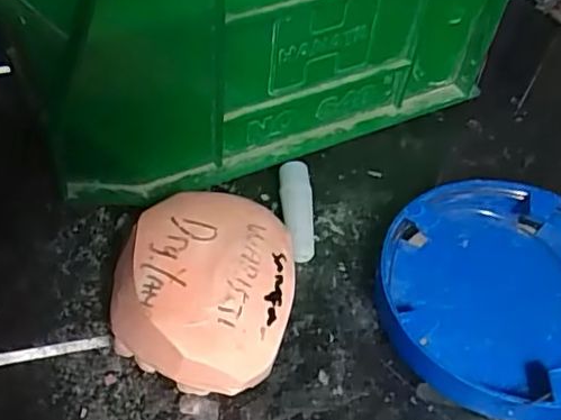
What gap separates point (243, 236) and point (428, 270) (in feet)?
0.214

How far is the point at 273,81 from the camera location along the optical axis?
215 millimetres

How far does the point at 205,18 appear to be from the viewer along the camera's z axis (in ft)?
0.588

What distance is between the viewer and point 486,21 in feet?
0.799

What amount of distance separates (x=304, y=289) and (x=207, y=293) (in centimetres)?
4.4

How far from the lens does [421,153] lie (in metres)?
0.253

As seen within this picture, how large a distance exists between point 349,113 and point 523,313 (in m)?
0.095

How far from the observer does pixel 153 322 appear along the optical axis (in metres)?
0.165

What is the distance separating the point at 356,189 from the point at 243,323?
0.279 ft

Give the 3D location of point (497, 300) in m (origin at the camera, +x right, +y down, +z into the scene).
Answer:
(0.069, 0.029, 0.211)

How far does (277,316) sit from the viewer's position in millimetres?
176

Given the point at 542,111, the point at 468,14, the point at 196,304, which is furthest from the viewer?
the point at 542,111

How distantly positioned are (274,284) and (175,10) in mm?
80

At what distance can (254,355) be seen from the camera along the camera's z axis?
16.9 centimetres

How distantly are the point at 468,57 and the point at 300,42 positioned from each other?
0.263 feet

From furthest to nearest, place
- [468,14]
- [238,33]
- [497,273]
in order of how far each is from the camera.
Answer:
[468,14]
[497,273]
[238,33]

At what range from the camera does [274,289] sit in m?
0.180

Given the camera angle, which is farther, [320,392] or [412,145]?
[412,145]

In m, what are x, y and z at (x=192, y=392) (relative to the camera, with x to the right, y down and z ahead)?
(-0.025, 0.052, 0.181)

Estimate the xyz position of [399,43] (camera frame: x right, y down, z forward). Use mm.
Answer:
(41, -58, 231)

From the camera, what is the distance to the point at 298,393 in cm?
18.7
